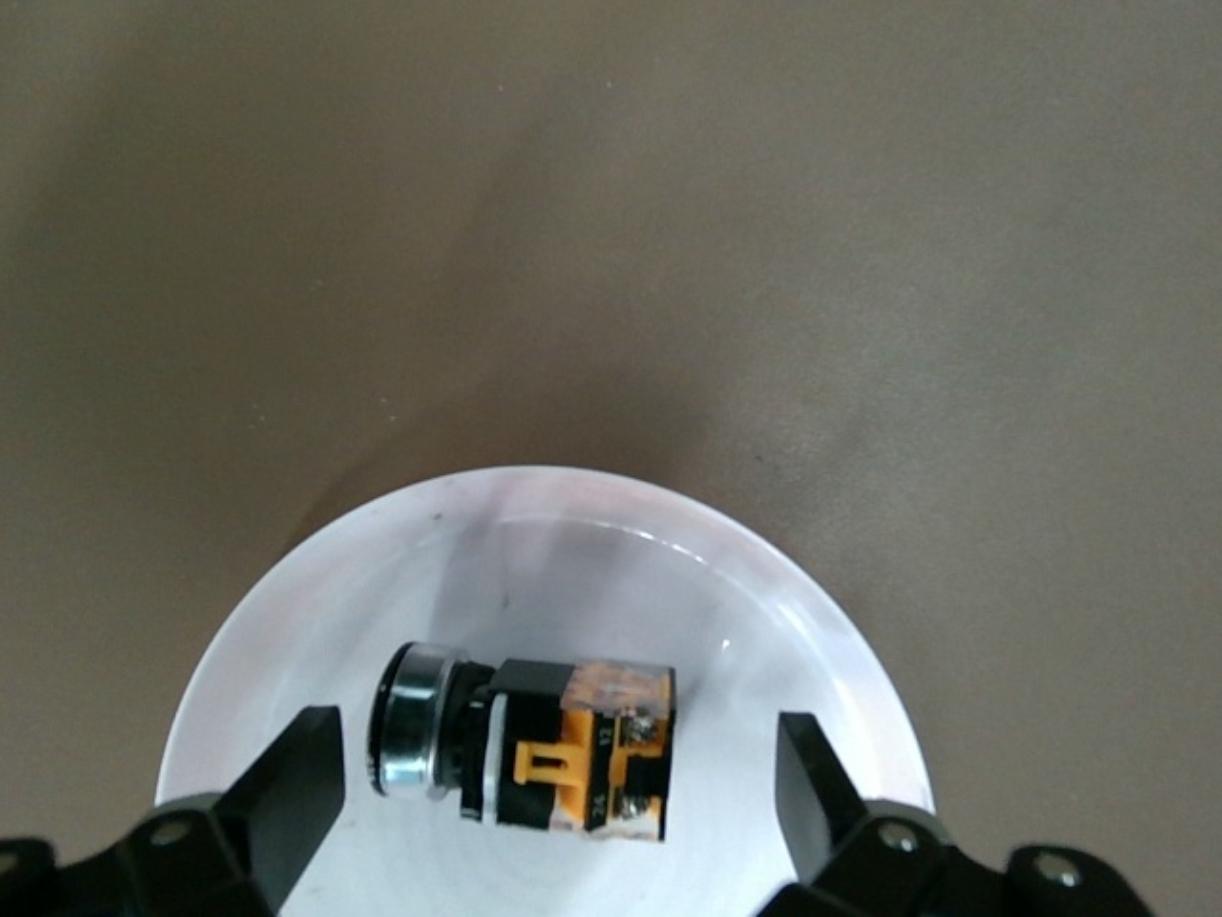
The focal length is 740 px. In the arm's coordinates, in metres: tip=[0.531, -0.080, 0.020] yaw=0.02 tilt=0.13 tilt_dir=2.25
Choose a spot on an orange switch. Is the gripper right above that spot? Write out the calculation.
Orange switch: at (556, 747)
Where the gripper would land: (567, 730)
Offset right in the picture ≈ -0.001 m
Offset up in the picture ≈ 0.000 m
Picture right, in the arm's axes = (cos(yaw), sin(yaw)) = (cos(0.02), sin(0.02)) = (1.000, 0.020)
Picture up, in the arm's axes = (-sin(yaw), cos(yaw)) = (-0.020, 1.000)
Move = offset right * picture right + offset up * picture up = -0.001 * (1.000, 0.020) + 0.000 * (-0.020, 1.000) = (-0.001, 0.000) m
Target = tip + move = (0.531, -0.080) + (-0.001, 0.000) = (0.530, -0.080) m
Length of the move = sqrt((-0.001)^2 + 0.000^2) = 0.001 m
Lined up (within 0.02 m)? 0.001 < 0.02, so yes
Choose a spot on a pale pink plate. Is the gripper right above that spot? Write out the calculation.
Pale pink plate: at (575, 545)
Where the gripper would land: (567, 730)
Offset right in the picture ≈ 0.000 m
Offset up in the picture ≈ 0.039 m
Picture right, in the arm's axes = (cos(yaw), sin(yaw)) = (cos(0.02), sin(0.02)) = (1.000, 0.020)
Picture up, in the arm's axes = (-sin(yaw), cos(yaw)) = (-0.020, 1.000)
Move = offset right * picture right + offset up * picture up = 0.000 * (1.000, 0.020) + 0.039 * (-0.020, 1.000) = (-0.001, 0.039) m
Target = tip + move = (0.531, -0.080) + (-0.001, 0.039) = (0.530, -0.041) m
Length of the move = sqrt((-0.001)^2 + 0.039^2) = 0.039 m
Lined up (within 0.02 m)? 0.039 >= 0.02, so no
